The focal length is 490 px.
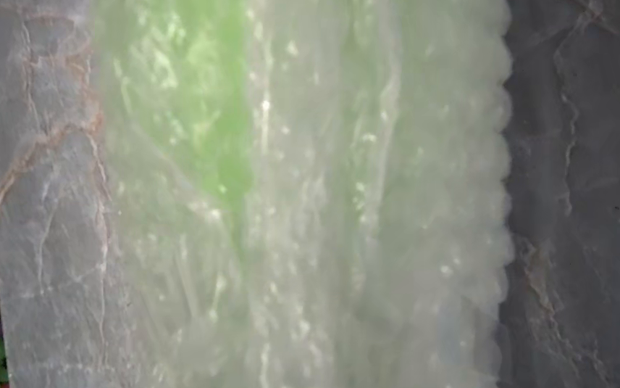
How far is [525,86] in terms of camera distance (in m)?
0.157

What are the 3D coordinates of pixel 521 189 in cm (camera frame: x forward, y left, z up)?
(15.9, -6.6, 0.2)

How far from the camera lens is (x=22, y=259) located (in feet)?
0.536

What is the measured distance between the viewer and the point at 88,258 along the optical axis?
16.3 cm

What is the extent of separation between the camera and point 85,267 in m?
0.163

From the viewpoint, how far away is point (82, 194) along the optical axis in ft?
0.530

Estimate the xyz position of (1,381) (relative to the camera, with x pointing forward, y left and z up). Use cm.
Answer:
(16.8, 11.0, -6.2)

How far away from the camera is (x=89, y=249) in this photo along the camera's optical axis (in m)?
0.163

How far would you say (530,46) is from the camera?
0.513ft

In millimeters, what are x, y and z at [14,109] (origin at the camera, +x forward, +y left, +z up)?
(161, 102, 27)

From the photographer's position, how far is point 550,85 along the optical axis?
0.157m

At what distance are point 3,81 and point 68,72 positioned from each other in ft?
0.077

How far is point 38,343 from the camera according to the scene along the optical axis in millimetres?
165
